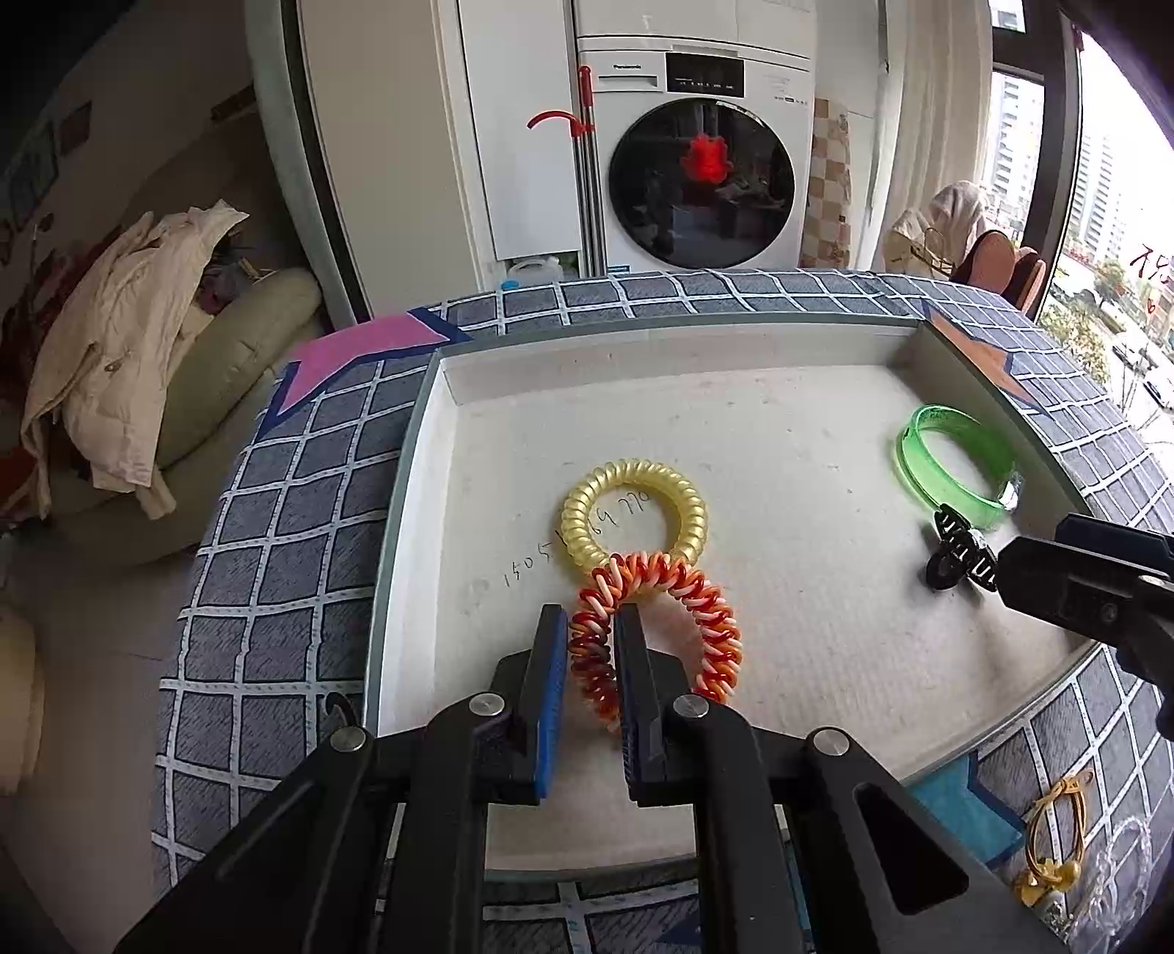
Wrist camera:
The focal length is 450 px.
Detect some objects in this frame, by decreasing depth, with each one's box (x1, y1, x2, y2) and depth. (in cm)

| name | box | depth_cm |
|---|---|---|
| white shallow box | [365, 315, 1091, 871] | 19.6 |
| yellow spiral hair tie | [560, 459, 707, 575] | 15.8 |
| black hair clip | [925, 504, 997, 592] | 12.8 |

